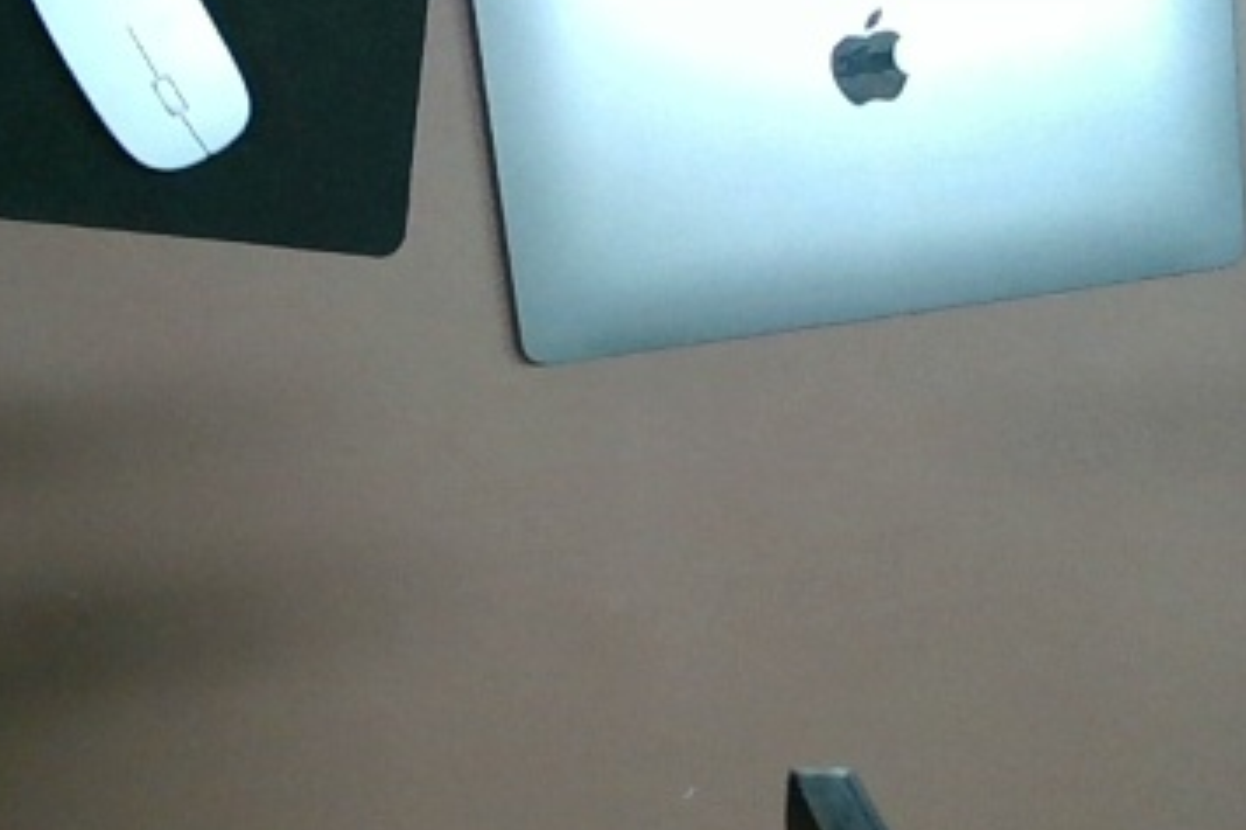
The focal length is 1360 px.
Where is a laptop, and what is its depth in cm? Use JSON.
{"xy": [869, 50], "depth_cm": 54.2}
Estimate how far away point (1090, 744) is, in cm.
59.1
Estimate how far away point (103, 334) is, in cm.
55.6
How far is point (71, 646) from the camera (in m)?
0.574
